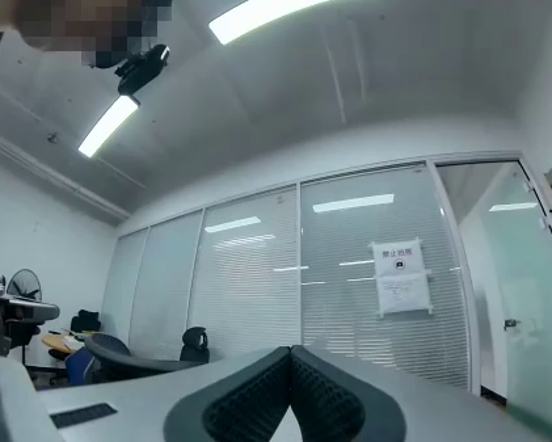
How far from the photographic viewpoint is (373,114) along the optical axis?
171.6cm

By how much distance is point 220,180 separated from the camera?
218.9cm

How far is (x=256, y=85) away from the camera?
2.035 metres

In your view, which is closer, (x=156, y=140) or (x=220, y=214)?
(x=220, y=214)

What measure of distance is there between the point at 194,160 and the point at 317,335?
2586mm

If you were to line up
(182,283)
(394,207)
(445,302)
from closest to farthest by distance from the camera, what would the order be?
1. (445,302)
2. (394,207)
3. (182,283)

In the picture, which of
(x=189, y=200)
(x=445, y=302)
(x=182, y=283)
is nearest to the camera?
(x=445, y=302)

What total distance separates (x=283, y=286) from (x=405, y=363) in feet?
3.106

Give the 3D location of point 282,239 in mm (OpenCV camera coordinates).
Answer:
(50, 142, 1543)

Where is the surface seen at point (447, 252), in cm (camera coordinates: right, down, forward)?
(109.0, 16.2, 98.9)

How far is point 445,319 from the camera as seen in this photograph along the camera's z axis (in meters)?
0.827

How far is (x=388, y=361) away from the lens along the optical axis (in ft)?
2.823

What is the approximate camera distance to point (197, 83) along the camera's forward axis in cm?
203.1

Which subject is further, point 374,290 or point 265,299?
point 265,299

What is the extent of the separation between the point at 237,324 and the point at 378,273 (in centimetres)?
108.1

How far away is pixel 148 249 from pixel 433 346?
9.562 feet

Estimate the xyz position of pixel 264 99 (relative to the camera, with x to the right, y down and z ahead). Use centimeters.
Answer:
(-14.9, -138.8, 214.4)

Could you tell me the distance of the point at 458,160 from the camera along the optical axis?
3.894 ft

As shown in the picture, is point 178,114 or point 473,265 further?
point 178,114

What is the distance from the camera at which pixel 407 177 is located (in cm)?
133.5

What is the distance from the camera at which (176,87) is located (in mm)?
2053

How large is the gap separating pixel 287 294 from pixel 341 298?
1.245 feet

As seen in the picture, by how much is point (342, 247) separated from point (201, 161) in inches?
83.86
